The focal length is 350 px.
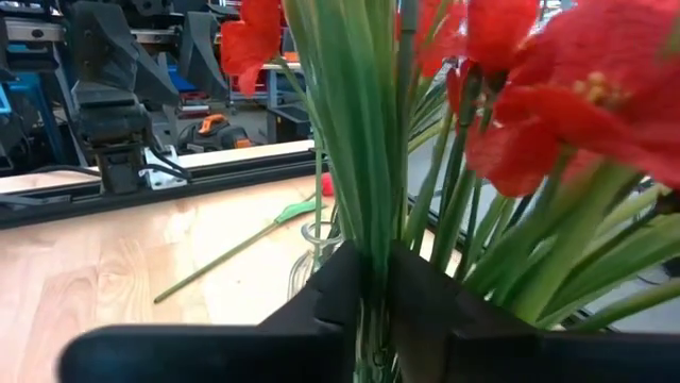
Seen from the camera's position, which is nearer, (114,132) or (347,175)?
(347,175)

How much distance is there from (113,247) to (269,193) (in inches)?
8.92

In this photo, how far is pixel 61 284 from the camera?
0.353 m

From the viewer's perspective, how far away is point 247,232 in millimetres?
457

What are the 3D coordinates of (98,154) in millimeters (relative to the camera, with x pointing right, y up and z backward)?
(-328, 53, -458)

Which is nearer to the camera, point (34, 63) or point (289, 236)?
point (34, 63)

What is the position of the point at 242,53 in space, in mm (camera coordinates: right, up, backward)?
(-32, 45, -109)

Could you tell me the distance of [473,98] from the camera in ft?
0.263

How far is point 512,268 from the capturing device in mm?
88

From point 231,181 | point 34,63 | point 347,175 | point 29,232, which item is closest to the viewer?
point 347,175

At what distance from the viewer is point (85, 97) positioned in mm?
414

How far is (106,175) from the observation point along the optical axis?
474 mm

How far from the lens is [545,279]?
83 millimetres

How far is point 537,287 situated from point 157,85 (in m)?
0.261

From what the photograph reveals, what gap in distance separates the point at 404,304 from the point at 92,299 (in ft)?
1.225

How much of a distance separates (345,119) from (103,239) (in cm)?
45.5

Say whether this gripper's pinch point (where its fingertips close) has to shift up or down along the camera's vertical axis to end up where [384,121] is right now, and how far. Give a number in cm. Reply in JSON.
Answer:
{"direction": "up", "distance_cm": 3.8}

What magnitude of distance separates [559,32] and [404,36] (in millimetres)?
35

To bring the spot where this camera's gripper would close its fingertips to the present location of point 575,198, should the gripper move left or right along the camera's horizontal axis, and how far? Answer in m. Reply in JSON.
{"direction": "right", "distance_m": 0.040}

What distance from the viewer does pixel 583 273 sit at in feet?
0.284

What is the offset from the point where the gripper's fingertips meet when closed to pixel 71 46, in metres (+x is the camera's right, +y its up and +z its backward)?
(-0.198, 0.121, -0.126)

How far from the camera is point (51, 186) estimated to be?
0.526 m

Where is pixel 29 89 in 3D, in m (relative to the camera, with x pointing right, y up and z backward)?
(-1.814, 0.603, -1.975)

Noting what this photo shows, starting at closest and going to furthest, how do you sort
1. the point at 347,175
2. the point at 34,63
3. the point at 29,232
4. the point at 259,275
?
the point at 347,175 → the point at 34,63 → the point at 259,275 → the point at 29,232

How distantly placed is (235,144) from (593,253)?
1.803 m

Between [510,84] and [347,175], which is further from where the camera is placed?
[347,175]

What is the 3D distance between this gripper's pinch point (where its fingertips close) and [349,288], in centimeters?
3.8
